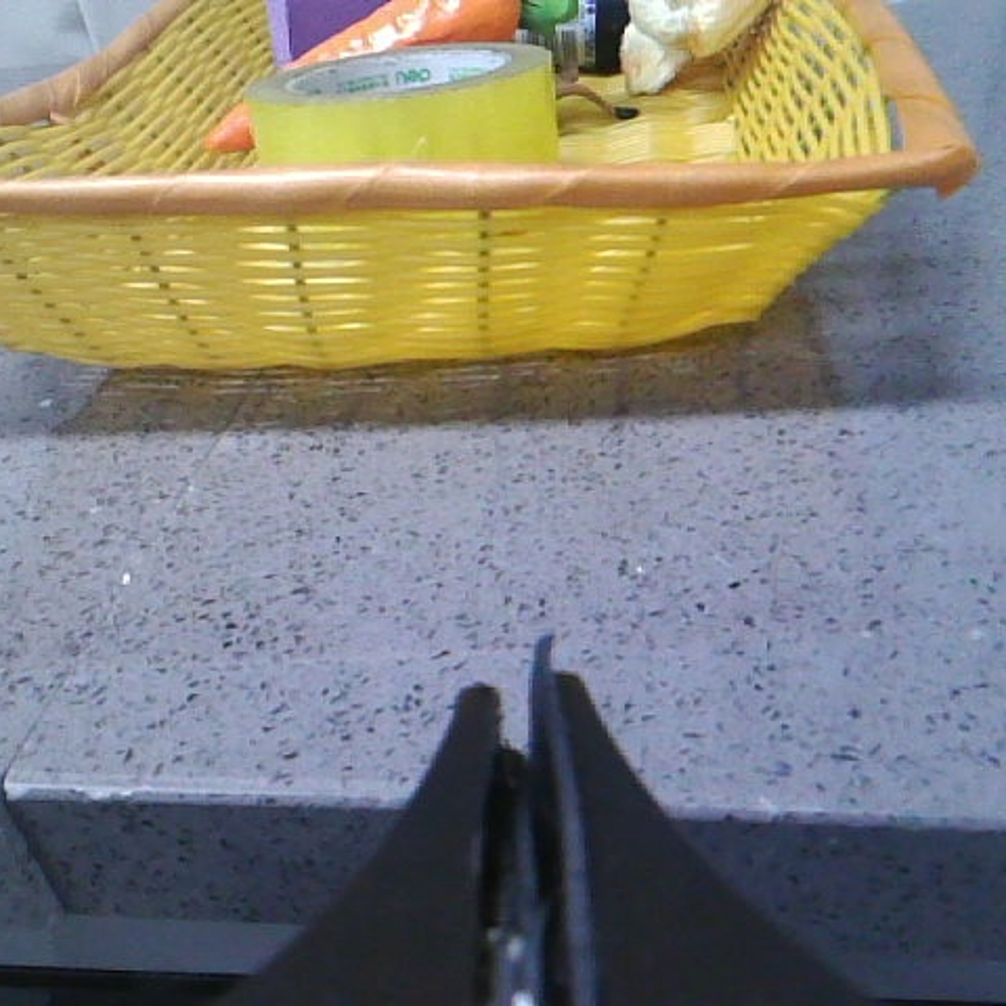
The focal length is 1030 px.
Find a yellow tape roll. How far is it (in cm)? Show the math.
Position in the image: (407, 105)
Opposite edges: (248, 105), (556, 102)
Size in the image = √((556 - 248)² + (105 - 102)²) = 308 px
Real size ≈ 10.5 cm
Depth = focal length × real size / size in the image = 1030 × 10.5 / 308 = 35.1 cm
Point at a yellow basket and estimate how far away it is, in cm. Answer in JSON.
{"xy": [367, 263], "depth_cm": 25.6}
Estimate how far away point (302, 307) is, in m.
0.27
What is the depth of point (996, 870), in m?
0.17
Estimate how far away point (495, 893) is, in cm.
8.1
